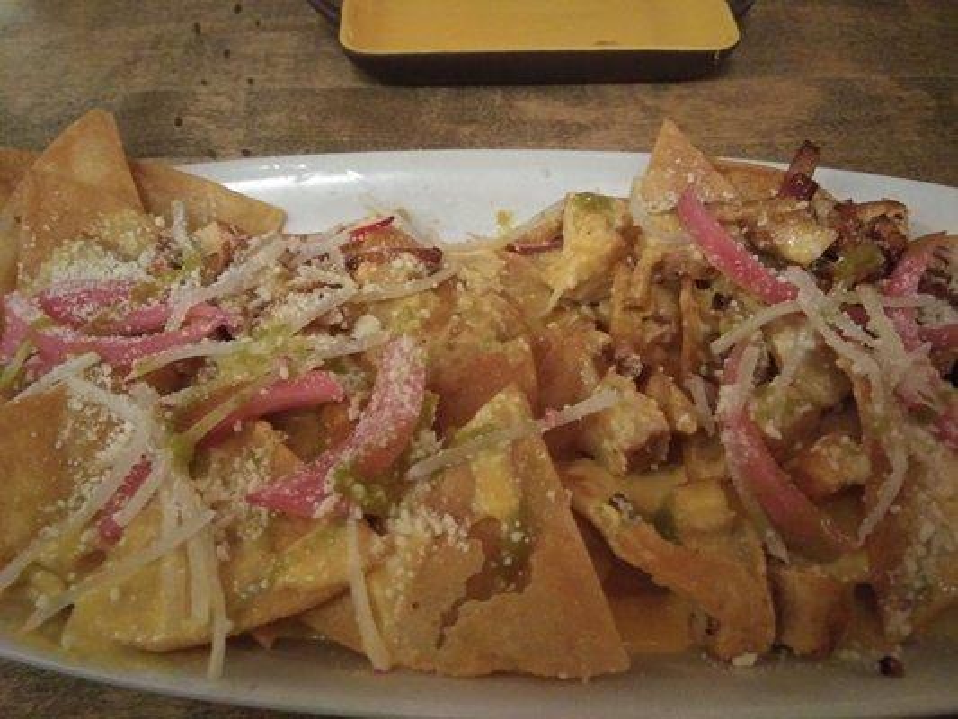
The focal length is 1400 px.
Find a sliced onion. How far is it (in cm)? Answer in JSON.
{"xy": [773, 480], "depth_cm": 37.5}
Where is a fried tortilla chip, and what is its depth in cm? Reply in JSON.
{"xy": [491, 570], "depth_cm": 36.5}
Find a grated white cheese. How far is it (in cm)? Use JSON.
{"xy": [513, 434], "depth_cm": 37.1}
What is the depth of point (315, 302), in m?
0.412
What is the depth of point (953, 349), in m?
0.406
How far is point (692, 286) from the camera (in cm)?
41.7
